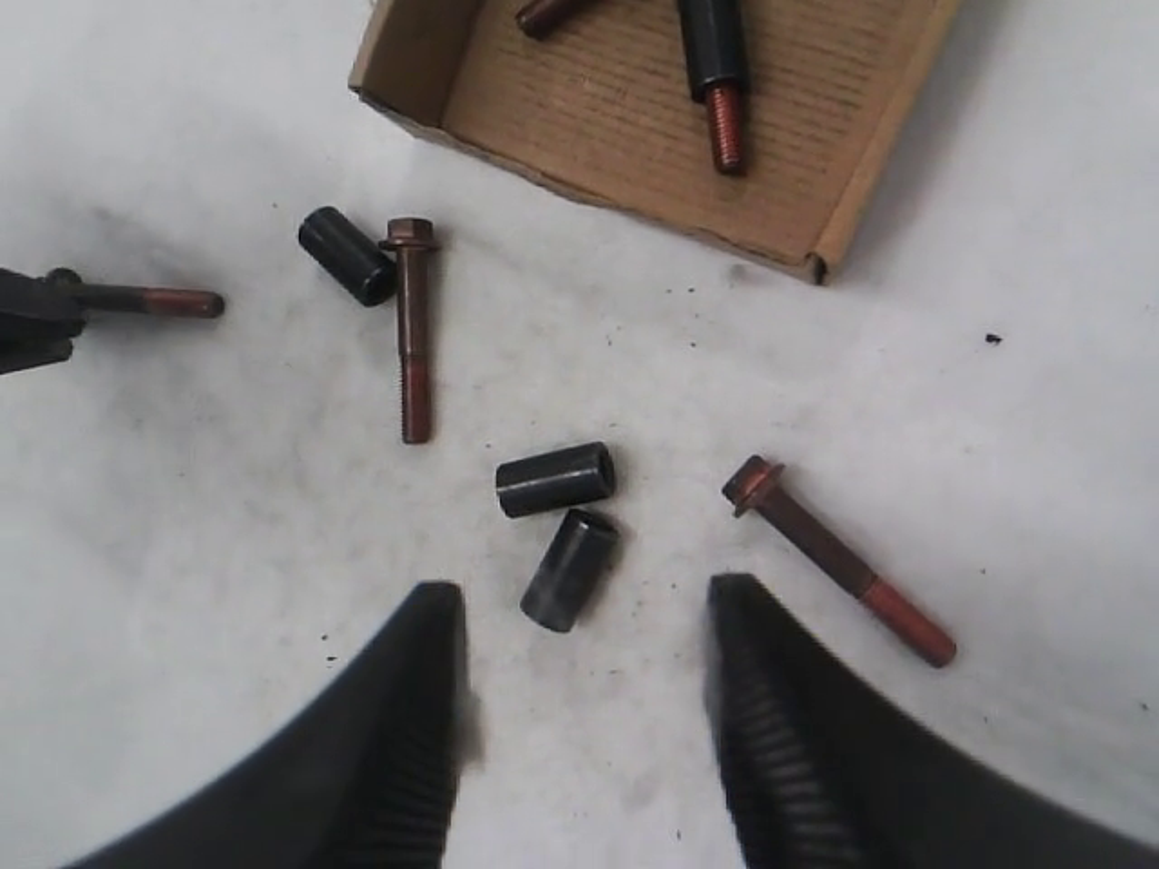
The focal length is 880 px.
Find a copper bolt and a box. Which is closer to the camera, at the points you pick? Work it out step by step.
Copper bolt: at (754, 487), depth ≈ 24.8 cm
Box: at (585, 109), depth ≈ 28.7 cm
Comparison: 24.8 < 28.7
Closer to the camera: copper bolt
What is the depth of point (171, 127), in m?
0.339
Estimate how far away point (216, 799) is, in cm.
7.0
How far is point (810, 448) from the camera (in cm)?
26.1
